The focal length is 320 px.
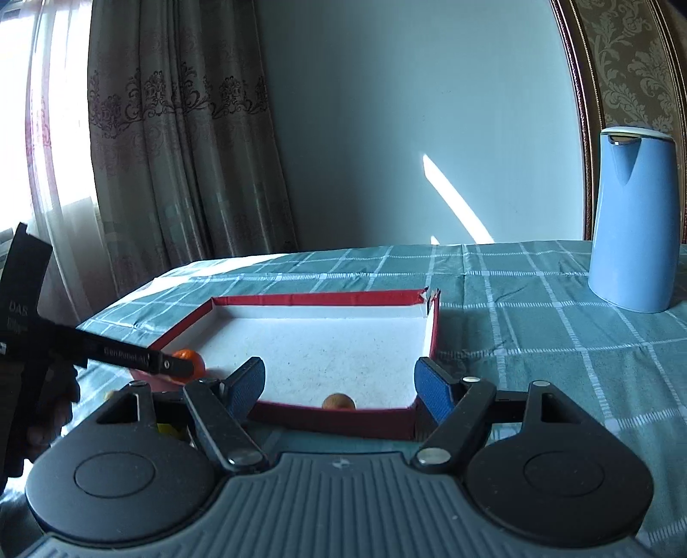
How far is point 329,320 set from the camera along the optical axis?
404mm

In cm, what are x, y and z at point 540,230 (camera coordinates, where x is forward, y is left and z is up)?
(89.8, -65.7, 18.0)

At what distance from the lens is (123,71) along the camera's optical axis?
750 millimetres

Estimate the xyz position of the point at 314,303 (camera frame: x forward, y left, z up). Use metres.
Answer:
(0.413, 0.033, -0.023)

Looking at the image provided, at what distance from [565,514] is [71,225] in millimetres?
1193

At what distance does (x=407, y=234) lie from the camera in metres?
1.203

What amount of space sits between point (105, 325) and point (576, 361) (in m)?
0.734

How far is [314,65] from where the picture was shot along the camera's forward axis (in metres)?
1.113

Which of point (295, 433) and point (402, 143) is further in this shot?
point (402, 143)

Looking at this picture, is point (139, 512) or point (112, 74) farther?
point (112, 74)

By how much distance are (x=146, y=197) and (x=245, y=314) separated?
78.8 centimetres

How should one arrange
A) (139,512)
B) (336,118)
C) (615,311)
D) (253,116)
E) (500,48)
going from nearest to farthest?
(139,512) → (615,311) → (500,48) → (336,118) → (253,116)

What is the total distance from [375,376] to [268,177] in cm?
128.2

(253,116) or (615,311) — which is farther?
(253,116)

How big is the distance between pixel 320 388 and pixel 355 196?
1.078 metres

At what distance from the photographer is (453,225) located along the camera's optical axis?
1.083 metres

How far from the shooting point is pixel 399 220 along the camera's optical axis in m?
1.200

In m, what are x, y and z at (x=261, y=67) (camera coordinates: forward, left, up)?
(1.218, 0.366, 1.016)

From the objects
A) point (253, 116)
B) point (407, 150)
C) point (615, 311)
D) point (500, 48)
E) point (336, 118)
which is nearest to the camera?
point (615, 311)

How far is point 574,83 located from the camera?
0.574 meters

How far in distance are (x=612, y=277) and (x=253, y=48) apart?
1584mm

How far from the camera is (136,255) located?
3.188 feet

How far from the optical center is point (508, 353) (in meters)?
0.278
